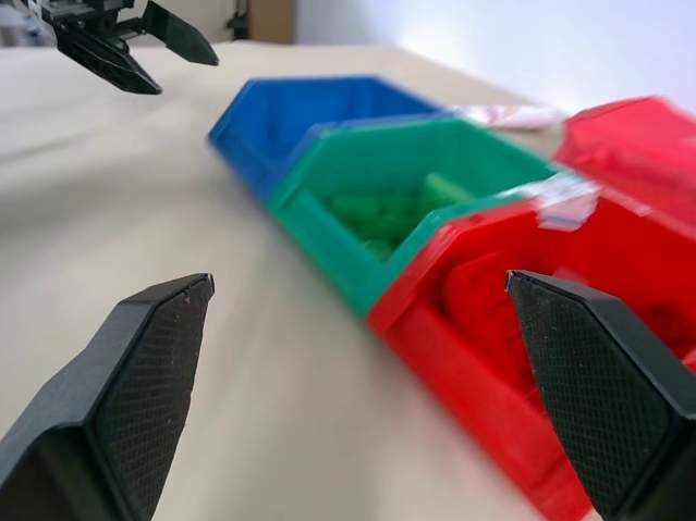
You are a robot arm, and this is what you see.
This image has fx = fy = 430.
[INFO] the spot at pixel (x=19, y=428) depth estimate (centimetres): 5
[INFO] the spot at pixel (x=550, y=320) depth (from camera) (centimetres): 8
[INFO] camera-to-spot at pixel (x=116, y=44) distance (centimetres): 31
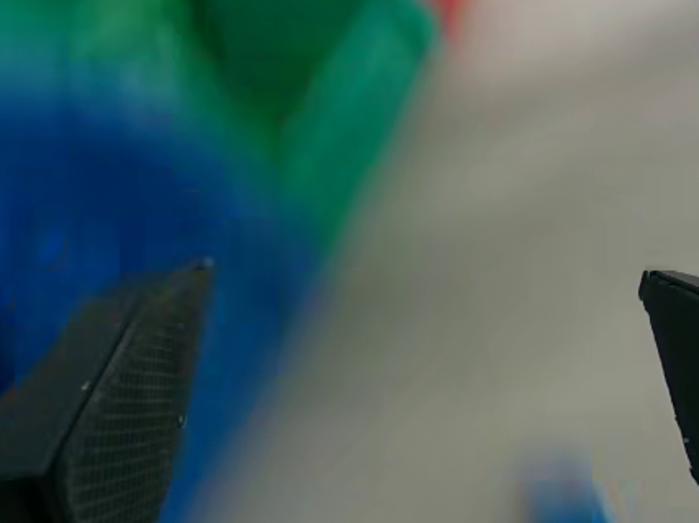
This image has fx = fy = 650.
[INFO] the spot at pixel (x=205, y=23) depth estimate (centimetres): 26
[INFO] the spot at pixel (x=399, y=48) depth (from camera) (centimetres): 23
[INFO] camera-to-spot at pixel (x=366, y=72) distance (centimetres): 22
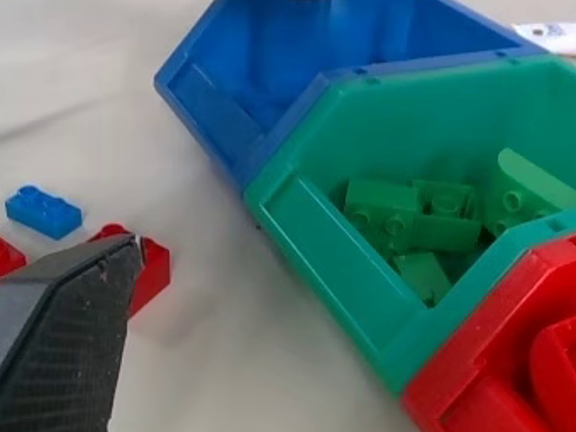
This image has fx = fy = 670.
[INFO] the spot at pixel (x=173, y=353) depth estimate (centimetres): 25
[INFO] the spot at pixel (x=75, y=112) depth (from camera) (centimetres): 39
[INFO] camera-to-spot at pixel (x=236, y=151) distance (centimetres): 31
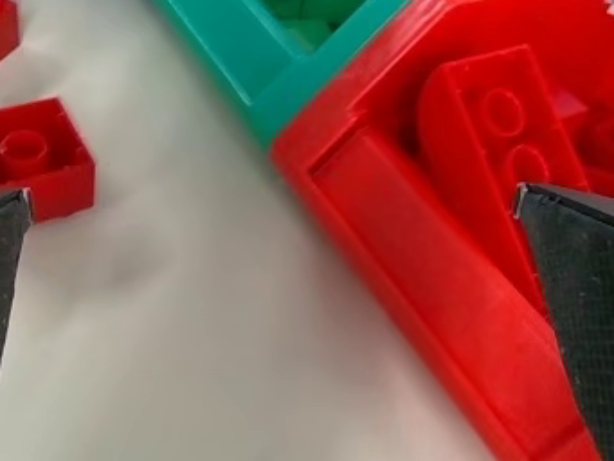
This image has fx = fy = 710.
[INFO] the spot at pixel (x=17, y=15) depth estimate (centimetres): 24
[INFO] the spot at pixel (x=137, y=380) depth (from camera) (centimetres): 18
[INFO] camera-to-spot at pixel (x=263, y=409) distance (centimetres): 18
